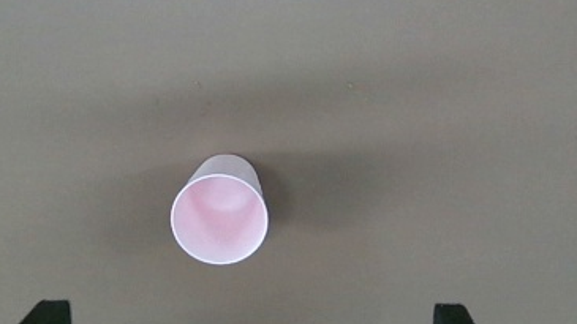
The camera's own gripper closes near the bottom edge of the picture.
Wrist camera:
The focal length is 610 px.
From the tips of the fingers, how far is it to the pink cup at (217, 214)? 38.9 cm
